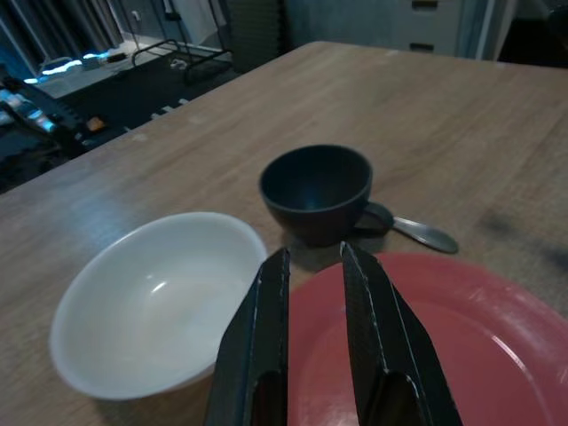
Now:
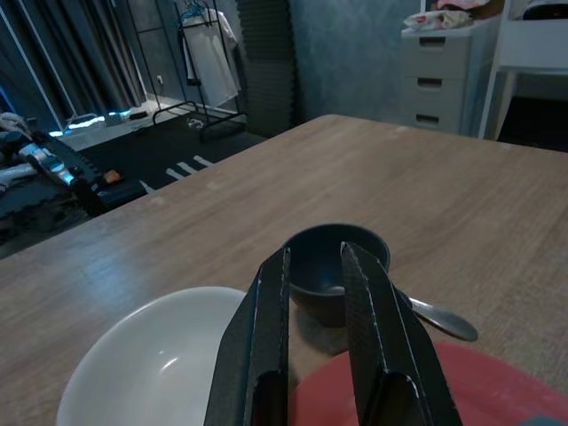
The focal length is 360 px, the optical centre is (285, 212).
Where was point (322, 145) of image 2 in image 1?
[308, 73]
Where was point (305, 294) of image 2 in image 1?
[290, 213]
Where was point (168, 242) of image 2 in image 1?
[152, 177]
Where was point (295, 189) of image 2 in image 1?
[280, 119]
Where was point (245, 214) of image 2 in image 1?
[229, 146]
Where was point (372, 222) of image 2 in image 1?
[359, 147]
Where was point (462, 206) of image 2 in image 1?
[451, 127]
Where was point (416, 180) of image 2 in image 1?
[405, 104]
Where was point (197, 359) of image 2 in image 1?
[185, 282]
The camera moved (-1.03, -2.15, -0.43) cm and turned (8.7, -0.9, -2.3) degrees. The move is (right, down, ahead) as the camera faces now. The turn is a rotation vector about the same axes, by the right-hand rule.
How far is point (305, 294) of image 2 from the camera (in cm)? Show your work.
Same point in image 1: (290, 213)
Lens distortion: small
Without the rotation = (290, 213) rotated by (-8.7, 0.9, 2.3) degrees = (295, 268)
Shift in y = 268 - 294 = -26 px
Pixels from centre = 268 - 212 = 56 px
Depth = (focal length · move down - pixels from centre · move ahead) / shift = (360 · (-2.15) - 56 · (-0.43)) / (-26) = (-774 - (-24.08)) / (-26) = -749.92 / (-26) = 28.8 cm
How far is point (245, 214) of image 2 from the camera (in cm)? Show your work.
Same point in image 1: (229, 146)
Lens distortion: small
Without the rotation = (229, 146) rotated by (-8.7, 0.9, 2.3) degrees = (237, 199)
Shift in y = 199 - 214 = -15 px
Pixels from centre = 199 - 212 = -13 px
Depth = (focal length · move down - pixels from centre · move ahead) / shift = (360 · (-2.15) - (-13) · (-0.43)) / (-15) = (-774 - 5.59) / (-15) = -779.59 / (-15) = 52.0 cm
